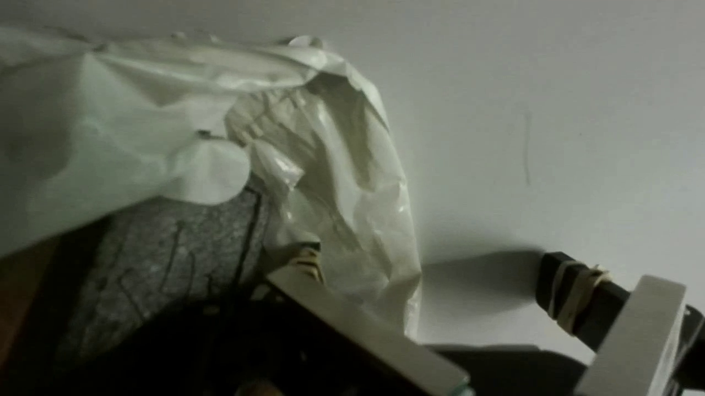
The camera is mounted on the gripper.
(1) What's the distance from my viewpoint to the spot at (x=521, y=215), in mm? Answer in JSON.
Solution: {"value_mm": 152}
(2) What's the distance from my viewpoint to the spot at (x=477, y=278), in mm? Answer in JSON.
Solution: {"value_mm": 160}
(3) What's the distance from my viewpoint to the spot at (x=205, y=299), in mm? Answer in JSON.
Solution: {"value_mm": 115}
